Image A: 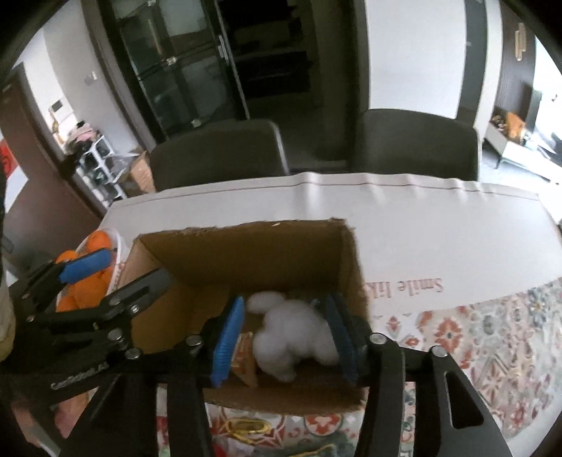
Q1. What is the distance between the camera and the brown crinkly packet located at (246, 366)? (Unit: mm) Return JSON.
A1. {"value_mm": 210}

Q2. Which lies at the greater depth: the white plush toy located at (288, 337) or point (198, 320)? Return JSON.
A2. {"value": "point (198, 320)"}

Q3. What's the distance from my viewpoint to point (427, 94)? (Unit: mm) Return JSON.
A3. {"value_mm": 806}

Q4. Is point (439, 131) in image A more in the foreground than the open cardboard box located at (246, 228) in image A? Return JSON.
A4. {"value": false}

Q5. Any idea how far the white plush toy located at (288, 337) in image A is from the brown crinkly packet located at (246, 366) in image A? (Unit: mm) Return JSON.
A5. {"value_mm": 63}

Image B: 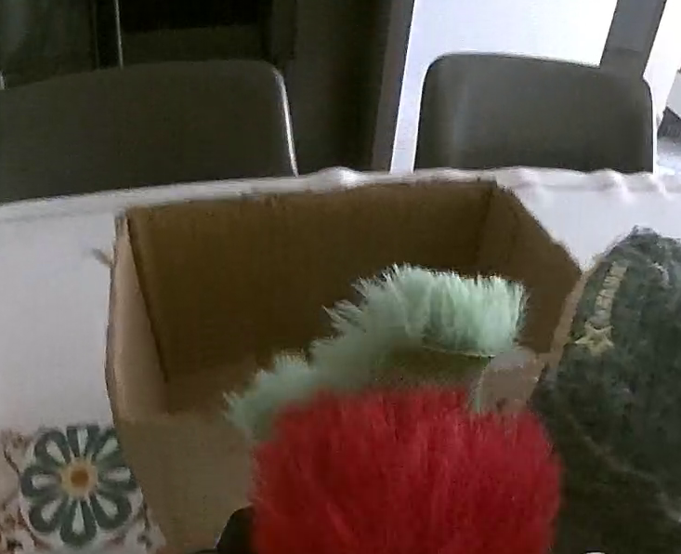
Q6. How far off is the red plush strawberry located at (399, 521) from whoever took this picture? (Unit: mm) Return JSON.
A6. {"value_mm": 73}

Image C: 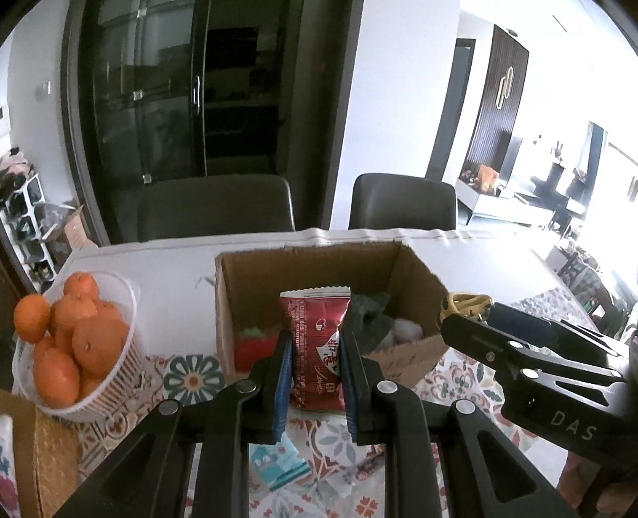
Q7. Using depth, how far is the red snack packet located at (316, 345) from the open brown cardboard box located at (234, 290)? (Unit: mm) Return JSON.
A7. {"value_mm": 217}

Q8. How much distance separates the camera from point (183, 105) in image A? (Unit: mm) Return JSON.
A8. {"value_mm": 1122}

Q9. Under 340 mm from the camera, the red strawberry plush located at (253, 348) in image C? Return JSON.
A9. {"value": true}

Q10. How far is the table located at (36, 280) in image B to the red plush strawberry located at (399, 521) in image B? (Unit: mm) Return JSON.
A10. {"value_mm": 501}

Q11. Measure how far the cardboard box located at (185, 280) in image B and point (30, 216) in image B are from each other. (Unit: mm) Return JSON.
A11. {"value_mm": 328}

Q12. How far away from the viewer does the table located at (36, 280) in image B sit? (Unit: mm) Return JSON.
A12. {"value_mm": 479}

